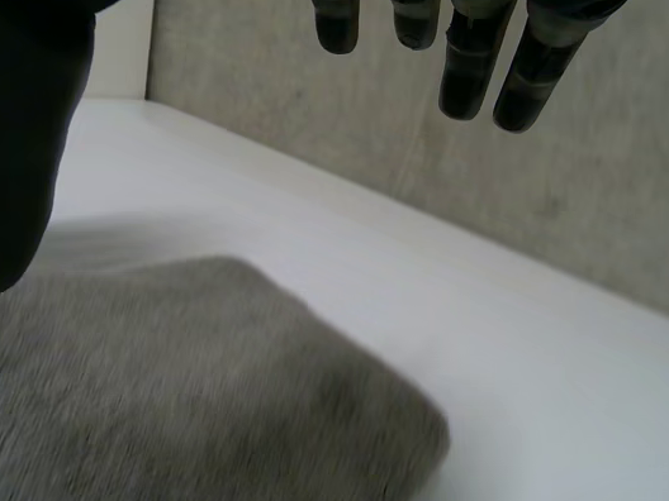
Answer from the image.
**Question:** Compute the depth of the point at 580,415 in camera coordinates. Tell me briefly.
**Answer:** Approximately 34.9 cm.

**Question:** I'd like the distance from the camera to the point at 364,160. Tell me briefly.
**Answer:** The camera is 77.8 cm from the point at 364,160.

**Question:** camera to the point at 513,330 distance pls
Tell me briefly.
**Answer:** Depth: 45.1 cm.

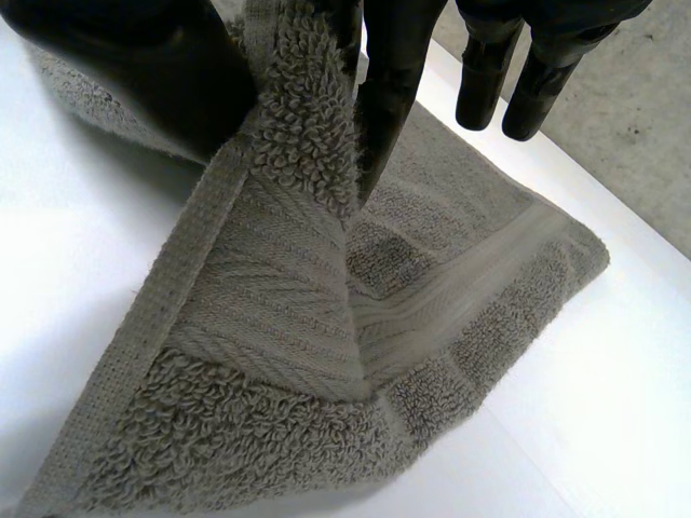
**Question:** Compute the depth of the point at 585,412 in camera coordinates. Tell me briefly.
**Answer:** Approximately 22.9 cm.

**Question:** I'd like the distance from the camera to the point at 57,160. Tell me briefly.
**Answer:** The camera is 17.2 cm from the point at 57,160.

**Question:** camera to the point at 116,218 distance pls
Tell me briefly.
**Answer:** Depth: 16.6 cm.

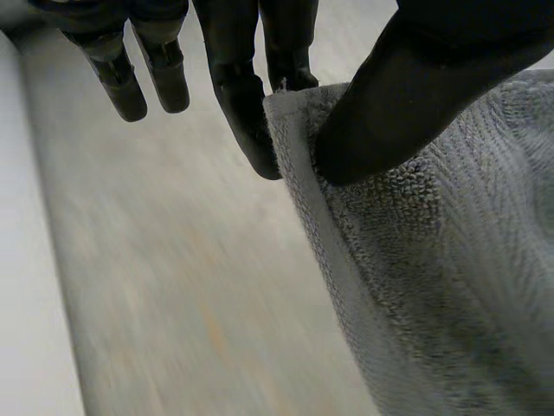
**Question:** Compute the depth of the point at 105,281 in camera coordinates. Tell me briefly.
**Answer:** Approximately 62.7 cm.

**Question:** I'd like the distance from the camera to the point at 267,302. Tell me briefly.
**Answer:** The camera is 56.2 cm from the point at 267,302.

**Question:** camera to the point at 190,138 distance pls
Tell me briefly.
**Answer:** Depth: 77.9 cm.

